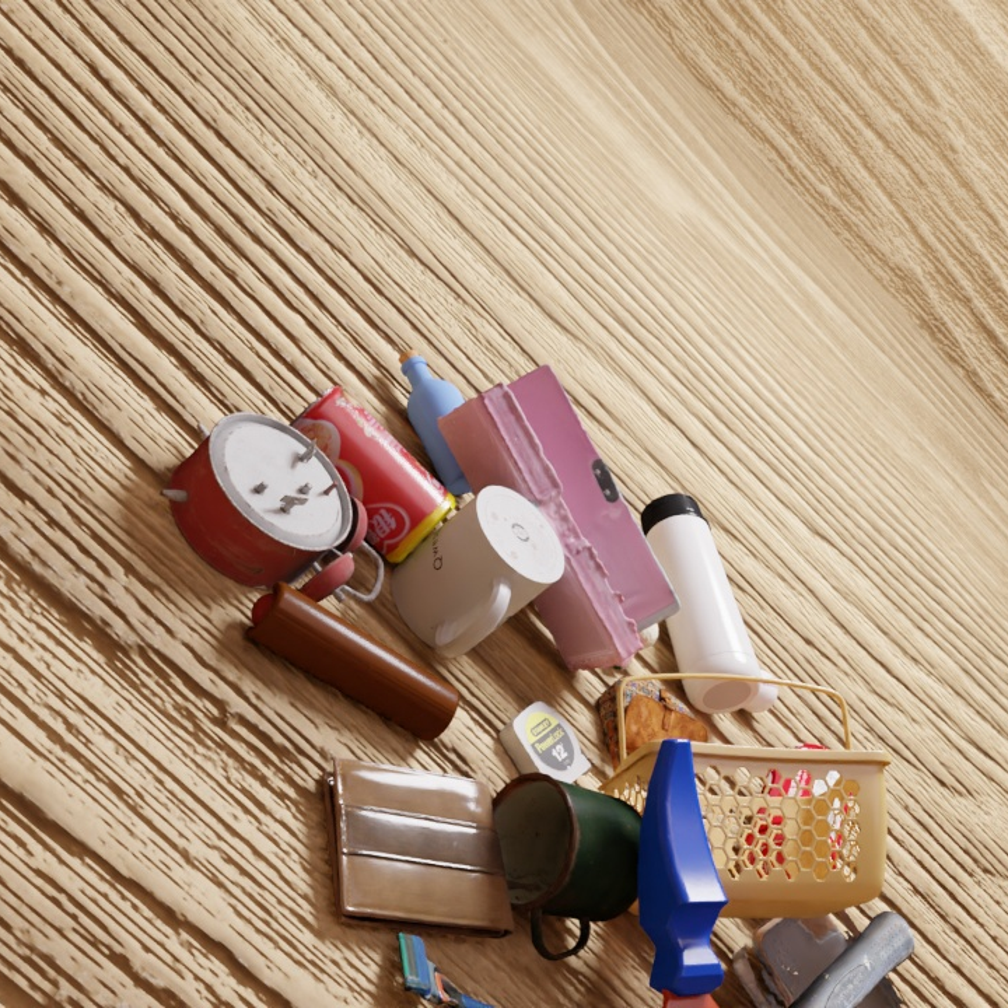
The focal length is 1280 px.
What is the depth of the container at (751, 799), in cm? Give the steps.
Edge pixels: (603, 790), (886, 790)
True span ~ 20.2 cm
Span in pixels = 886 - 603 = 283 px
Distance = focal length * true span / span in pixels = 1280 * 20.2 / 283 = 91.4 cm
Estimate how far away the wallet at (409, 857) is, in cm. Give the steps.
Edge pixels: (334, 847), (499, 848)
True span ~ 9.8 cm
Span in pixels = sqrt((499 - 334)**2 + (848 - 847)**2) = 165 px
Distance = focal length * true span / span in pixels = 1280 * 9.8 / 165 = 76.0 cm
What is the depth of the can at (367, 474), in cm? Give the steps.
Edge pixels: (303, 411), (427, 535)
True span ~ 12.7 cm
Span in pixels = sqrt((427 - 303)**2 + (535 - 411)**2) = 175 px
Distance = focal length * true span / span in pixels = 1280 * 12.7 / 175 = 92.9 cm
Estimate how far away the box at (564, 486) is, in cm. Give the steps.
Edge pixels: (493, 387), (632, 656)
True span ~ 23.9 cm
Span in pixels = sqrt((632 - 493)**2 + (656 - 387)**2) = 303 px
Distance = focal length * true span / span in pixels = 1280 * 23.9 / 303 = 101.0 cm
